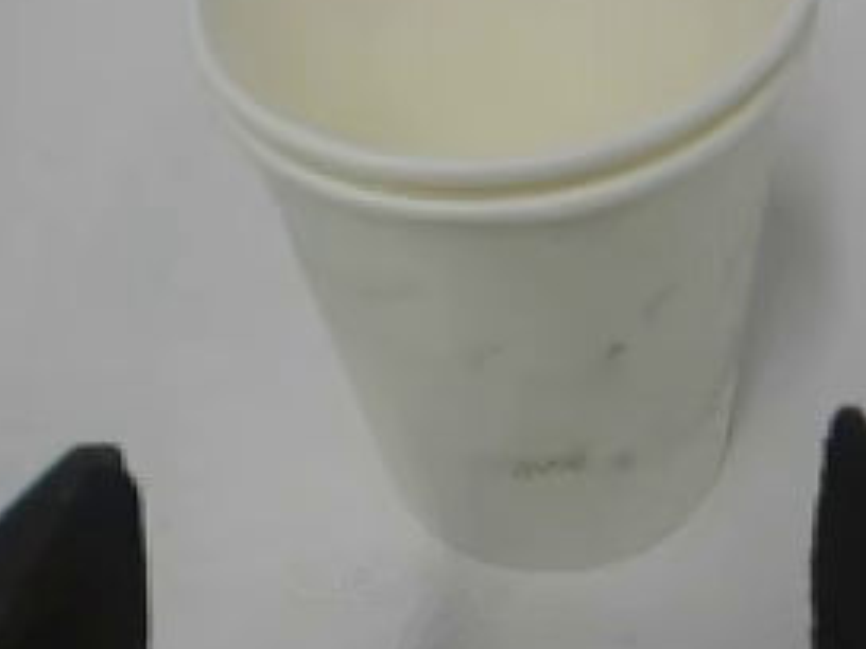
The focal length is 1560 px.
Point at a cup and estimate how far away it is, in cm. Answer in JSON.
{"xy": [501, 20], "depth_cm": 21.6}
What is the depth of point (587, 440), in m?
0.194
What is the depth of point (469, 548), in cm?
22.0
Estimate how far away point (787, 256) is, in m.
0.256
